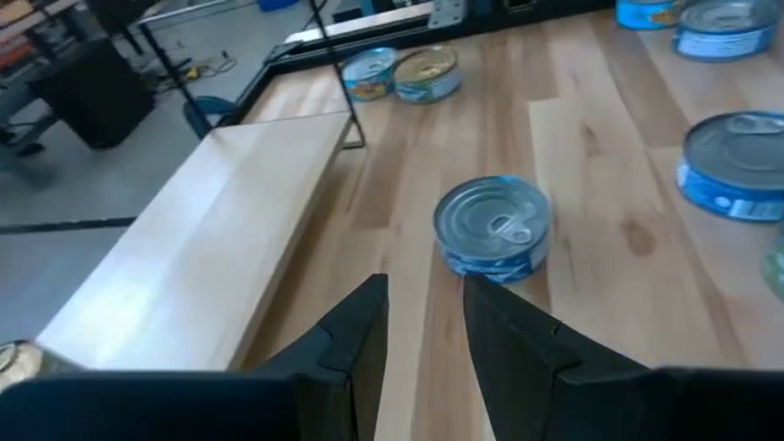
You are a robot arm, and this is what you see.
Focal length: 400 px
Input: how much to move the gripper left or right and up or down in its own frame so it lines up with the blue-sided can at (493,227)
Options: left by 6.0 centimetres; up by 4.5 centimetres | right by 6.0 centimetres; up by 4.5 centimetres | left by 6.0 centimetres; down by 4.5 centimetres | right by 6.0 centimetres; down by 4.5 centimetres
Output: right by 6.0 centimetres; down by 4.5 centimetres
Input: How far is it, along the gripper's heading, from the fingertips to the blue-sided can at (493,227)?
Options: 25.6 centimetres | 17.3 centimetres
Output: 17.3 centimetres
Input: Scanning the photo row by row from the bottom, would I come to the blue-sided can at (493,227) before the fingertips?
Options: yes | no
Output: no
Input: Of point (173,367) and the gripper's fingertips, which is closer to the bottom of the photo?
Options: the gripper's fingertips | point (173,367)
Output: point (173,367)
